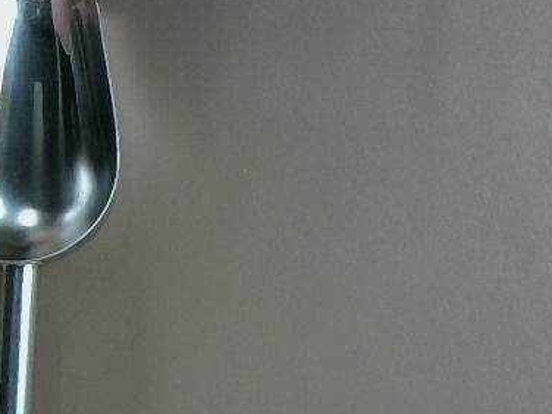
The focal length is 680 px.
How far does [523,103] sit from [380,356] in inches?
6.23

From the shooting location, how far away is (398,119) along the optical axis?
371 mm

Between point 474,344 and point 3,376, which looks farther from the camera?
point 474,344

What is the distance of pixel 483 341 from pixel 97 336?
214 millimetres

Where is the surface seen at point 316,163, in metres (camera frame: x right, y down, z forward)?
(0.022, -0.023, 0.371)

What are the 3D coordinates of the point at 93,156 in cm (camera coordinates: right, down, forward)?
(-9.1, -2.5, 34.2)

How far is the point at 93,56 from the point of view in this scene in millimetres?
348

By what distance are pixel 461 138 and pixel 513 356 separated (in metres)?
0.12

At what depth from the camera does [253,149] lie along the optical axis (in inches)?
14.63

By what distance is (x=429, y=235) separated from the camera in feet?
1.22

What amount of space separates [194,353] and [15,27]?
19.5 centimetres

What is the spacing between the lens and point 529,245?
14.61 inches

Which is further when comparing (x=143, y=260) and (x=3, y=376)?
(x=143, y=260)

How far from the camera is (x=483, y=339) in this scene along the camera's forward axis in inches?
14.64

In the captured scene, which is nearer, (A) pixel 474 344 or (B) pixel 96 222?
(B) pixel 96 222

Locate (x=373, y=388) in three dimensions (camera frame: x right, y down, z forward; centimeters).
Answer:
(5.5, 10.1, 37.3)

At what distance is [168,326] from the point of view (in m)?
0.37

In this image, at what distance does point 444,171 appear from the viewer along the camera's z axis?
1.217 ft

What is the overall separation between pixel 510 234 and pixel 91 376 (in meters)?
0.24

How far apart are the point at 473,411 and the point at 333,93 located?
0.634 feet

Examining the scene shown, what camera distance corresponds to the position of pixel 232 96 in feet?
1.22
